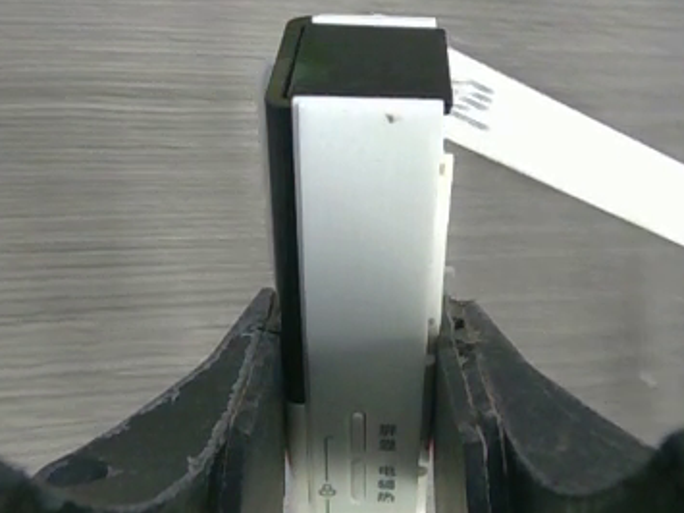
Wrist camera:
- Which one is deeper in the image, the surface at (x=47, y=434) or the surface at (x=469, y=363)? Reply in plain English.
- Checking the surface at (x=469, y=363) against the surface at (x=47, y=434), the farther from the camera turns out to be the surface at (x=47, y=434).
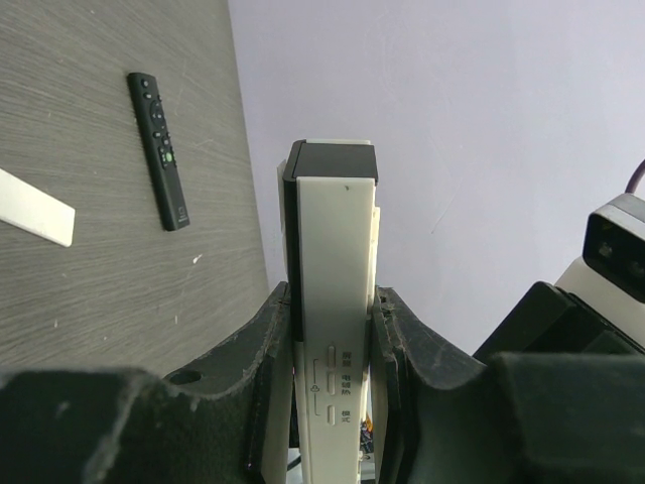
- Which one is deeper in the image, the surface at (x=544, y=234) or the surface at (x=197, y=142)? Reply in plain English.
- Checking the surface at (x=197, y=142) against the surface at (x=544, y=234), the farther from the camera turns out to be the surface at (x=544, y=234).
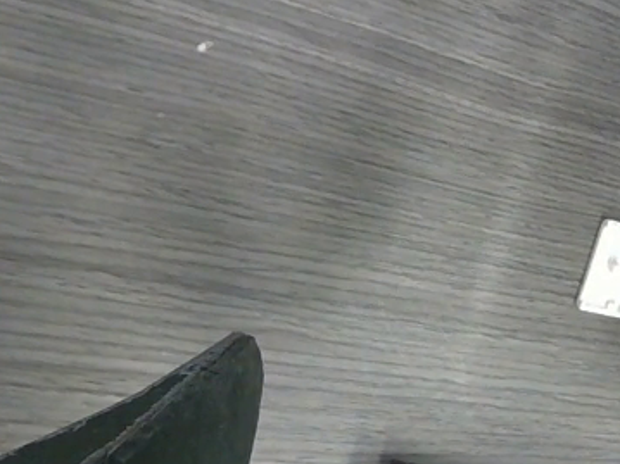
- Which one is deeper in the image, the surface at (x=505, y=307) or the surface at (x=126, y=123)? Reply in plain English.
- Checking the surface at (x=126, y=123) against the surface at (x=505, y=307), the farther from the camera turns out to be the surface at (x=505, y=307).
